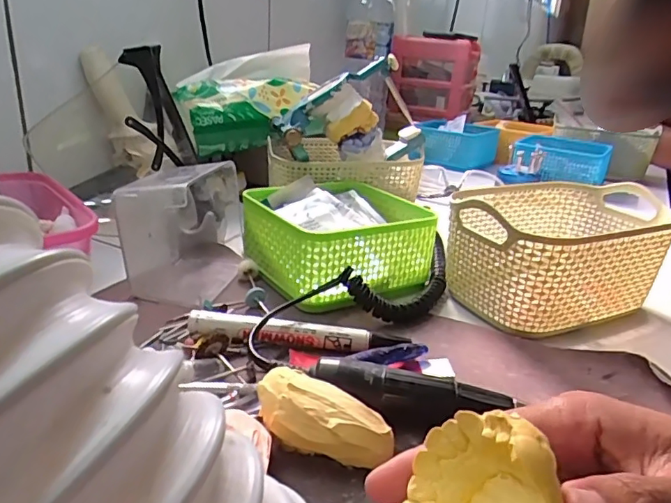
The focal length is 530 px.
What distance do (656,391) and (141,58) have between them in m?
0.483

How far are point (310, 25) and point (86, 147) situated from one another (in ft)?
1.474

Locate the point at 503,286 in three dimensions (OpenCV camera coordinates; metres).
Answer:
(0.119, 0.025, 0.377)

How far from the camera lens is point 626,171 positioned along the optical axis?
0.901 metres

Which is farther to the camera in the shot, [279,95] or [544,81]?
[544,81]

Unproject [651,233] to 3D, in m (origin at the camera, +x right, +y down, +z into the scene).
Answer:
(0.228, -0.013, 0.382)

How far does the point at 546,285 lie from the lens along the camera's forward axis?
358 mm

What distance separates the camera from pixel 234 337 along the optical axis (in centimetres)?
34.6

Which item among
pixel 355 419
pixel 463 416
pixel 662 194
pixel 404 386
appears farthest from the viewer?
pixel 662 194

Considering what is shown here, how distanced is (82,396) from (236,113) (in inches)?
22.22

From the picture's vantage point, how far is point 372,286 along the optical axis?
42.0cm

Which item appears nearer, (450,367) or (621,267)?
(450,367)

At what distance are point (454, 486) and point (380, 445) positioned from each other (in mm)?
75

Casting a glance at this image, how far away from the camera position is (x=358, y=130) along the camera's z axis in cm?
54.9

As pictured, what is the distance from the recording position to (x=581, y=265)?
0.358m

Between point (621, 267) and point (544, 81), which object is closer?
point (621, 267)

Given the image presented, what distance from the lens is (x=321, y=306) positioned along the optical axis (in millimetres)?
398

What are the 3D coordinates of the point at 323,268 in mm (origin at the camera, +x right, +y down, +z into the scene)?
(-8, 12, 387)

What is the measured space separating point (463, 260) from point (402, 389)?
0.162 metres

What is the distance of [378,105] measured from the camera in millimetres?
1026

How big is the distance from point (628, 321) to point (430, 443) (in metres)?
0.314

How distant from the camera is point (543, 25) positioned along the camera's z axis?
2.419 metres

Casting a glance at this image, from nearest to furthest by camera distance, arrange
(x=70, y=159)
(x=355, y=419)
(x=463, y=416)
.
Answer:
(x=463, y=416) < (x=355, y=419) < (x=70, y=159)
